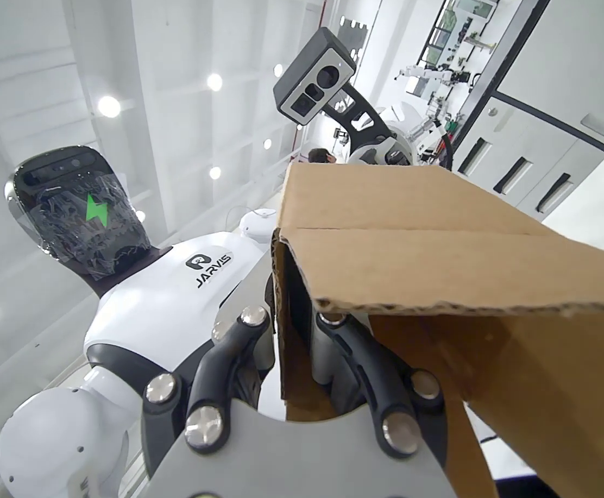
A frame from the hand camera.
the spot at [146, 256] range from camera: 19 in
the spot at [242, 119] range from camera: 188 in
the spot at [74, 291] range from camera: 142 in
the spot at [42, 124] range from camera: 106 in
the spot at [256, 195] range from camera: 230 in
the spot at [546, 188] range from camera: 30 in
